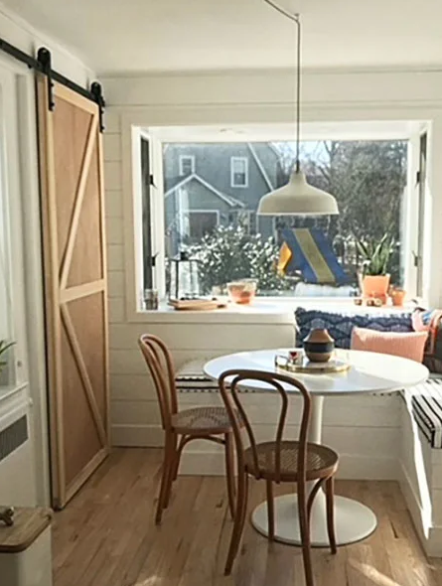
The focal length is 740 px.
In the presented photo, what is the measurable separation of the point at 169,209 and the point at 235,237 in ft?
1.68

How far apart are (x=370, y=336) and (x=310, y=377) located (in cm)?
112

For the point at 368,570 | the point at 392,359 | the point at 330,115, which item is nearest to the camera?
the point at 368,570

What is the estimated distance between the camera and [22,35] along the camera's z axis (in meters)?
3.43

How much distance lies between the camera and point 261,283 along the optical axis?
518cm

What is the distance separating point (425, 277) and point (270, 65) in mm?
1613

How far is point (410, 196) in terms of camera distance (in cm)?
490

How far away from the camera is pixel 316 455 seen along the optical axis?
3.13 m

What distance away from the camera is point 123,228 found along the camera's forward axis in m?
4.76

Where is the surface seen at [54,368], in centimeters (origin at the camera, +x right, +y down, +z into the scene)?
(-83, 38, 368)

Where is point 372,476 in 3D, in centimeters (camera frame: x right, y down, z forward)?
(86, 104, 412)

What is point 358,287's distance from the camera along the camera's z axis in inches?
199

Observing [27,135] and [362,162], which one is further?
[362,162]

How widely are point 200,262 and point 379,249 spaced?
1.25m

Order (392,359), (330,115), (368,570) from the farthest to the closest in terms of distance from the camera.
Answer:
(330,115), (392,359), (368,570)

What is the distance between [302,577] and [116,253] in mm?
2505

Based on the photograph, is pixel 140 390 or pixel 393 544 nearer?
pixel 393 544

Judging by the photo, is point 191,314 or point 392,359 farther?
point 191,314

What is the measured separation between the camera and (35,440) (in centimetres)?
357

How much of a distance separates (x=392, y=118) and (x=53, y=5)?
2.19m

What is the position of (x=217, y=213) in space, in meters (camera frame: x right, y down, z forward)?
(-0.03, -0.56, 5.17)

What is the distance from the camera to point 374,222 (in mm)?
5018

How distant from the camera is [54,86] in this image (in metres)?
3.71
